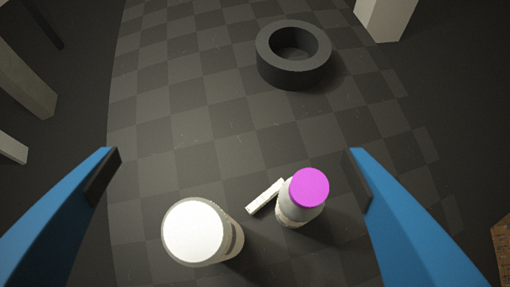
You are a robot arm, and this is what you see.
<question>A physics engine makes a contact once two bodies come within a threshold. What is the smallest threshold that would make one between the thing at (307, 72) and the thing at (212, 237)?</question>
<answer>203 mm</answer>
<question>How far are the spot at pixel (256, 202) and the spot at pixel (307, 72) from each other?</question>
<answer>187 mm</answer>
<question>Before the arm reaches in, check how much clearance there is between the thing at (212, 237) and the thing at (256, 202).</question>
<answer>18 mm</answer>
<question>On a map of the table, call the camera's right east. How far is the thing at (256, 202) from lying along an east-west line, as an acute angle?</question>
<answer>40°</answer>
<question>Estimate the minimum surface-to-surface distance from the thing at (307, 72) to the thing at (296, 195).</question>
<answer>157 mm</answer>
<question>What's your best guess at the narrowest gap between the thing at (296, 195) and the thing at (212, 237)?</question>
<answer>44 mm</answer>
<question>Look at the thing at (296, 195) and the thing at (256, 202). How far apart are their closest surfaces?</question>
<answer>8 mm</answer>
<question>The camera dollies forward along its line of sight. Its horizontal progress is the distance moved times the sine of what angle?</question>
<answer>24°</answer>
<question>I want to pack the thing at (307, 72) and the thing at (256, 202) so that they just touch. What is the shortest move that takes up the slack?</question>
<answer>141 mm</answer>
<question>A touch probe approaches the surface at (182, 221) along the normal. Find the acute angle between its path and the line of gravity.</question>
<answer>0°</answer>
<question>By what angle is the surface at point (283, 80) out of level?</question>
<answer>90°</answer>
